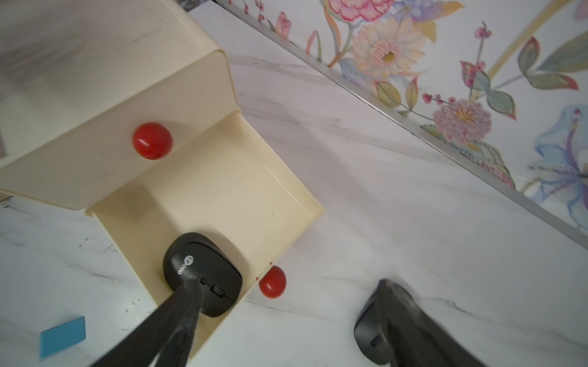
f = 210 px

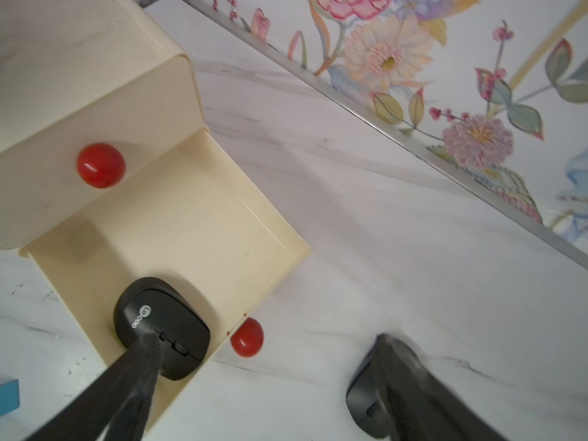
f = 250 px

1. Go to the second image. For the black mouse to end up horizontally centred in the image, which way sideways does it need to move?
right
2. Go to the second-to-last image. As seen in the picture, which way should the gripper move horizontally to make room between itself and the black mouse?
right
